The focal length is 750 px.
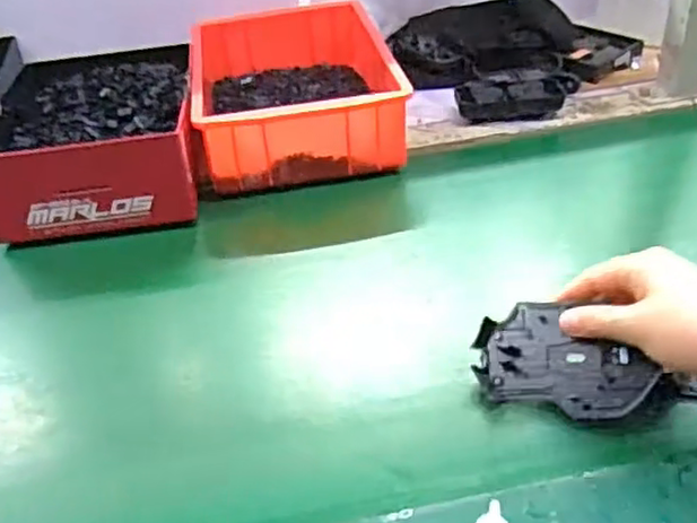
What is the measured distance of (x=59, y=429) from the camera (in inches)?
20.29

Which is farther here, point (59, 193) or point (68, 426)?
point (59, 193)

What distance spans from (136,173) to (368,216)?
21.7 cm

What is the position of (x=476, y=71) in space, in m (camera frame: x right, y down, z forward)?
(0.144, -0.216, 0.853)

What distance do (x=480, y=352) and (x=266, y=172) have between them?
296 millimetres

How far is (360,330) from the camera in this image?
574 millimetres

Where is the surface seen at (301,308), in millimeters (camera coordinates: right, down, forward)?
(-38, 38, 597)

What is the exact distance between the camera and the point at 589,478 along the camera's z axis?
0.451 meters

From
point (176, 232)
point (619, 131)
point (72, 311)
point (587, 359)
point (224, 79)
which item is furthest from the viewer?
point (224, 79)

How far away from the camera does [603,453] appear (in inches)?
18.29

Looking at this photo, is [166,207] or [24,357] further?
[166,207]

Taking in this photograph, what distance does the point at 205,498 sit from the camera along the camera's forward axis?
0.463 metres

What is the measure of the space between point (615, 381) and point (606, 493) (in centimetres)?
7.3

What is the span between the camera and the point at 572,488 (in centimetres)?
44.3

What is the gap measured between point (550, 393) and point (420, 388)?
87 mm

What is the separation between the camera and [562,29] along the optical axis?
2.960 feet

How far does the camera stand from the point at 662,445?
0.467 meters

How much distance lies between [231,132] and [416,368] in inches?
11.39

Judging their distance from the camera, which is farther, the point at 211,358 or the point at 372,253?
the point at 372,253

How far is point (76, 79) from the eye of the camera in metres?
0.772

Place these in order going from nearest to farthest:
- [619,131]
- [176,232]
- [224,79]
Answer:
[176,232] < [619,131] < [224,79]

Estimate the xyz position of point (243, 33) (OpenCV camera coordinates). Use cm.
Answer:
(-13.1, -28.4, 92.2)

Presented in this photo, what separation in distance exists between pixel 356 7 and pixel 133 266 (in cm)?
42.3
